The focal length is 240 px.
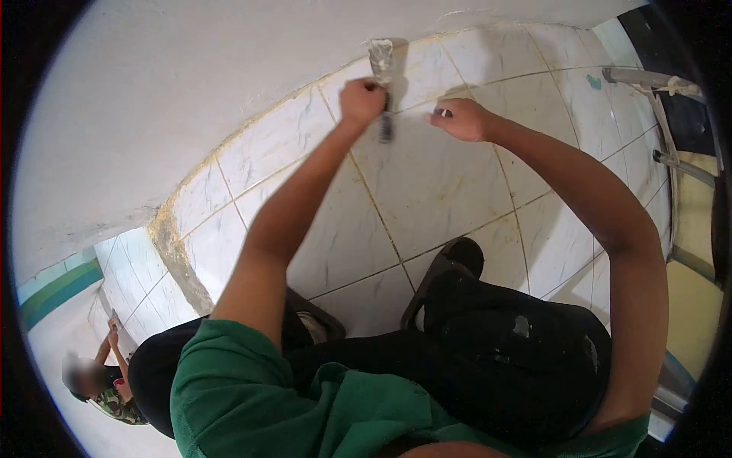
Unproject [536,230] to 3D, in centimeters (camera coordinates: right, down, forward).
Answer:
(41.8, 0.0, 48.6)

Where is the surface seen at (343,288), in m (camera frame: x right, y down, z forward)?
(-0.063, 0.134, 0.531)

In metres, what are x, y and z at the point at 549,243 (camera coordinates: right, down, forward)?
(0.477, 0.036, 0.493)

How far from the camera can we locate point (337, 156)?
32.6 centimetres

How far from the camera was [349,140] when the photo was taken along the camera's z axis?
324 millimetres

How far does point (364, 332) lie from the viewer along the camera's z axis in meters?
0.543

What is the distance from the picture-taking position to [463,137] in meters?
0.294

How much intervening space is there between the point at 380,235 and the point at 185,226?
0.537 meters

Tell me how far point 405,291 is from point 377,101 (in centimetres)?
39.9

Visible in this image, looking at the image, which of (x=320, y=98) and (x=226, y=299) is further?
(x=320, y=98)

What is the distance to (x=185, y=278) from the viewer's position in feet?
1.785

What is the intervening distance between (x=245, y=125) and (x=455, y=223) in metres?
0.520

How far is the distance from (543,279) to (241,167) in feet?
2.720

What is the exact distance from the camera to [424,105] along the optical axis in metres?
0.432

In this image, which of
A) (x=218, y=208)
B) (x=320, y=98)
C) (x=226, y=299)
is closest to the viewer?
(x=226, y=299)

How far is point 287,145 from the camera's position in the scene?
0.456 meters

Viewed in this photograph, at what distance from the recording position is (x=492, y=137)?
0.272m

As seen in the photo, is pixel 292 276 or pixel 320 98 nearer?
pixel 320 98

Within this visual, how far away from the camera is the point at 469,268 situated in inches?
19.06

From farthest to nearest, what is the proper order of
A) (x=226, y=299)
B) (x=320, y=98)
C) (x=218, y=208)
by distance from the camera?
1. (x=218, y=208)
2. (x=320, y=98)
3. (x=226, y=299)

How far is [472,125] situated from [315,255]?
0.405m

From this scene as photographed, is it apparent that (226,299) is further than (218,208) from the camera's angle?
No

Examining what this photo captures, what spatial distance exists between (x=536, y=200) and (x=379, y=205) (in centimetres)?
39.3
